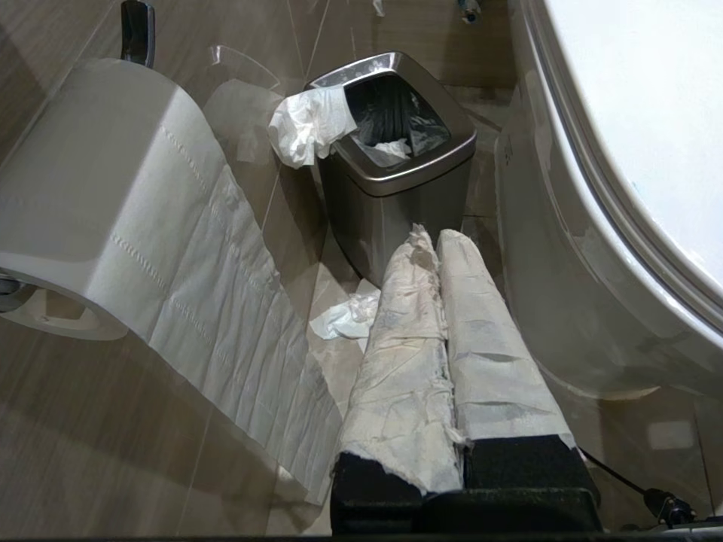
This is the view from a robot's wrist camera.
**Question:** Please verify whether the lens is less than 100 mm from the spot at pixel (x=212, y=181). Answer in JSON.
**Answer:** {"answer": false}

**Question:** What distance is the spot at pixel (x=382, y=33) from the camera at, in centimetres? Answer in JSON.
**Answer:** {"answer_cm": 106.7}

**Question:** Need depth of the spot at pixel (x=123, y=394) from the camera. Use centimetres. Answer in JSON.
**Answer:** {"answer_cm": 34.1}

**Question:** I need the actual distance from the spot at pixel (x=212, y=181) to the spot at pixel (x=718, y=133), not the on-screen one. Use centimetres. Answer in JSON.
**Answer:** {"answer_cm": 39.8}

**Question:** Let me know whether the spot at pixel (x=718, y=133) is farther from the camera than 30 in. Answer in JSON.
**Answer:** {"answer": false}

